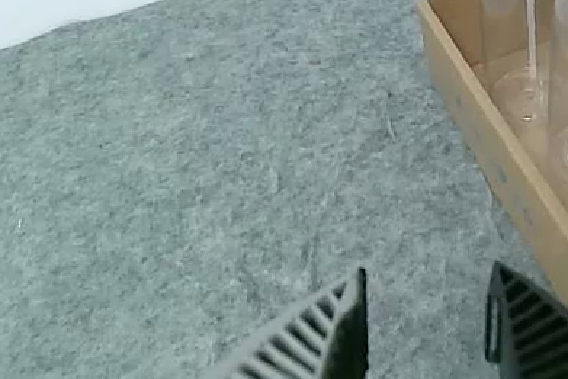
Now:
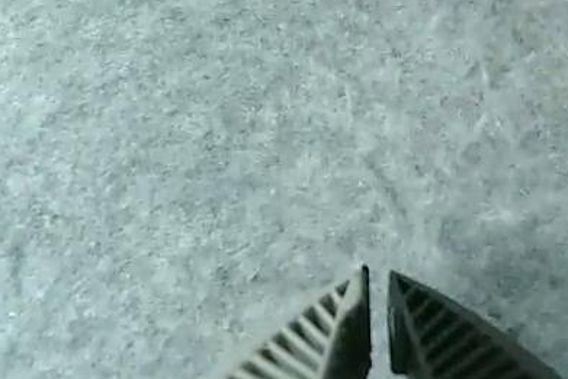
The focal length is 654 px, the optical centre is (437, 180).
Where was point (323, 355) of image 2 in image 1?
on the gripper
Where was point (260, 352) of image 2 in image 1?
on the gripper
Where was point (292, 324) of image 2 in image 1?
on the gripper
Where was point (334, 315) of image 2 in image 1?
on the gripper
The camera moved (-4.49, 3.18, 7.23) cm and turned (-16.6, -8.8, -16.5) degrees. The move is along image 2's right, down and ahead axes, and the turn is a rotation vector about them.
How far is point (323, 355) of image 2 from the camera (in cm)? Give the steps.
In image 1: it moves with the camera, so can't triangulate
Depth ≈ 10.5 cm
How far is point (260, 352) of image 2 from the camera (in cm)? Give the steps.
In image 1: it moves with the camera, so can't triangulate
Depth ≈ 10.7 cm
